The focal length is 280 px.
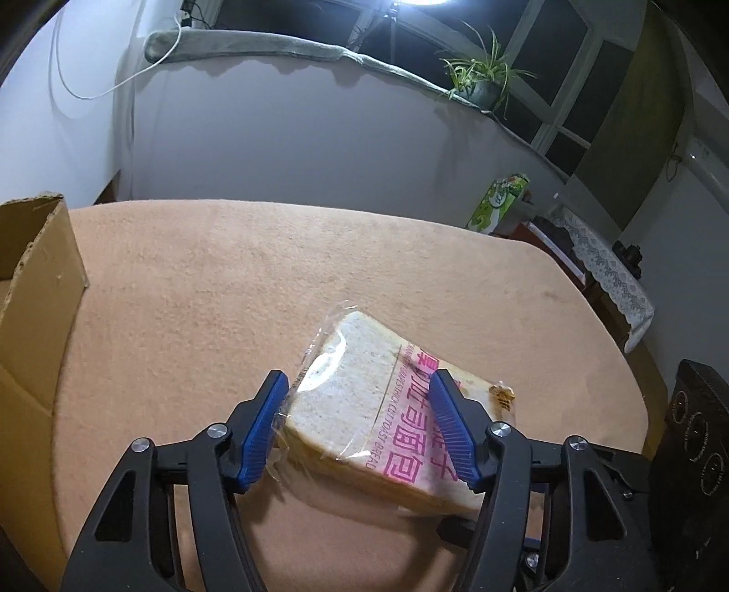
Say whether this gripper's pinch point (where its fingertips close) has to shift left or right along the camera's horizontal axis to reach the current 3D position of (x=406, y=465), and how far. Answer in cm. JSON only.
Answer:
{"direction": "right", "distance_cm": 1.9}

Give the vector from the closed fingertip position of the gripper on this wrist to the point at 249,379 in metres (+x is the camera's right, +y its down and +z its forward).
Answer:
(-0.056, 0.004, 0.002)

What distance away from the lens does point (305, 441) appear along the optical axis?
9.3 centimetres

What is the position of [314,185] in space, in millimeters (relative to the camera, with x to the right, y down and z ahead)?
(-114, -297, 661)

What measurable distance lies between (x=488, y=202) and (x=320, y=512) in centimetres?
103.8

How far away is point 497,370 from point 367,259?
0.14 metres

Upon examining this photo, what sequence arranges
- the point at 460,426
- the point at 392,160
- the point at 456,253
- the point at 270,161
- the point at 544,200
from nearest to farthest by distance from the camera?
the point at 460,426
the point at 456,253
the point at 270,161
the point at 392,160
the point at 544,200

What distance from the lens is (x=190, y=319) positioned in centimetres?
14.0

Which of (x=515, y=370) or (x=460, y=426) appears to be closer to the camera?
(x=460, y=426)

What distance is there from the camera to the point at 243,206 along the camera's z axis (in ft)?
0.74

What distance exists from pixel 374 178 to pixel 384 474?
2.403ft

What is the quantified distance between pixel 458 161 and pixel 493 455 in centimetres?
87.4

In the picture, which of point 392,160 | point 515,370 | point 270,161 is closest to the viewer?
point 515,370

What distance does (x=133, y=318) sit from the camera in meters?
0.12

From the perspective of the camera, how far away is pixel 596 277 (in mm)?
921

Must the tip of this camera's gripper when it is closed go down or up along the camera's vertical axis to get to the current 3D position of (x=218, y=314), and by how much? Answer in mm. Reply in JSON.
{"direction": "up", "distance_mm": 28}

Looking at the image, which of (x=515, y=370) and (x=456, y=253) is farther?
(x=456, y=253)

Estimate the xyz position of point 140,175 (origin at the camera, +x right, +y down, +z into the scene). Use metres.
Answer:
(-0.511, -0.298, 0.453)

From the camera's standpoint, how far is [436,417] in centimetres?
10.9

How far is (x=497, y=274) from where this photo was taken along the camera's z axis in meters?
0.31

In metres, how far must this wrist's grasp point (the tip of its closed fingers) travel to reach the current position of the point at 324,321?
0.06

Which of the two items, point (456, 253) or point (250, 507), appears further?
point (456, 253)

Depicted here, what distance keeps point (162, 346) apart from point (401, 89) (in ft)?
2.31

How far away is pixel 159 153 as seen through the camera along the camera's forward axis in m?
0.44

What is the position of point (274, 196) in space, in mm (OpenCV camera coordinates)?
(-213, -266, 643)

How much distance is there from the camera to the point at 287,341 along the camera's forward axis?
6.14 inches

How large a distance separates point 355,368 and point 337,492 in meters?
0.06
